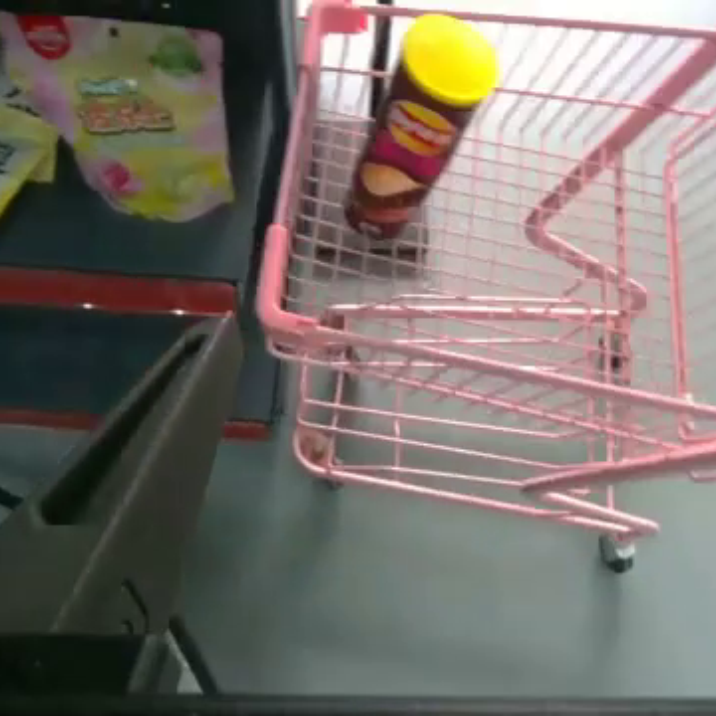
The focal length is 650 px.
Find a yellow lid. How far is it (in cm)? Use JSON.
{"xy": [446, 56], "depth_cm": 43.3}
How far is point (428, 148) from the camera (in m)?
0.481
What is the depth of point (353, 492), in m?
1.122
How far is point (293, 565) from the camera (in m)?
1.079
